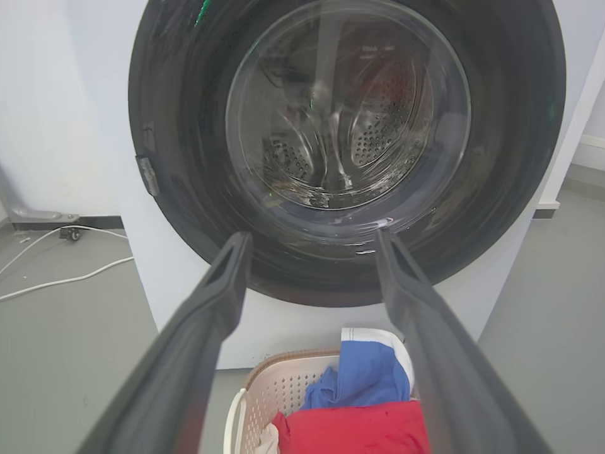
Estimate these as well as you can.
Prompt: Report the depth value at the surface at [380, 408]. Use a full sentence.
Response: The surface at [380, 408] has a depth from the camera of 17.2 inches.

Prompt: Which is closest to the camera between the surface at [525, 36] and the surface at [604, 104]? Use a full sentence.
Response: Comparing the surface at [525, 36] with the surface at [604, 104], the nearer to the camera is the surface at [525, 36].

Prompt: what depth is the surface at [83, 67] at
Use a full sentence.
Response: The estimated depth of the surface at [83, 67] from the camera is 13.5 inches.

Prompt: What's the depth of the surface at [559, 93] in this frame? Use a full sentence.
Response: The surface at [559, 93] appears at a camera distance of 12.2 inches.

Prompt: Would you say the surface at [63, 223] or the surface at [378, 381] is farther from the camera? Use a full sentence.
Response: Out of the surface at [63, 223] and the surface at [378, 381], the one further from the camera is the surface at [63, 223].

